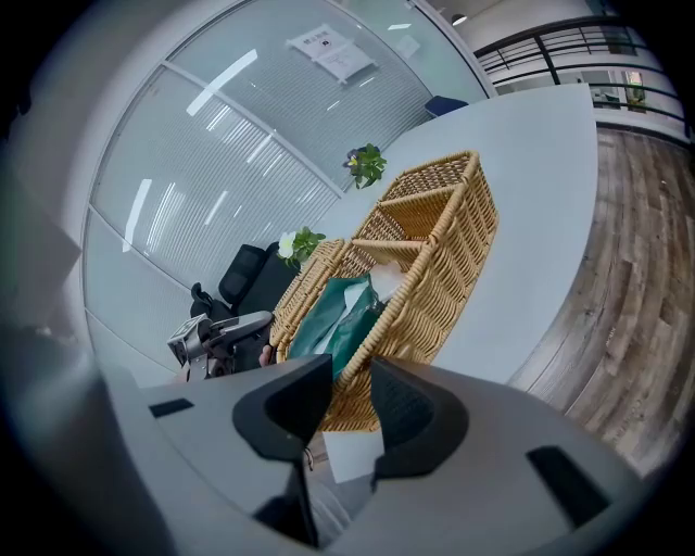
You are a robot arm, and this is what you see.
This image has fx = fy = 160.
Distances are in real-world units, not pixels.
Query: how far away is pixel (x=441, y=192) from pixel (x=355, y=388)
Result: about 0.177 m
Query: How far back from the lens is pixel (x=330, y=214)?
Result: about 0.852 m
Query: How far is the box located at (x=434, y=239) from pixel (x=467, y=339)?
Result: about 0.097 m
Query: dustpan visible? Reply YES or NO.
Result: NO
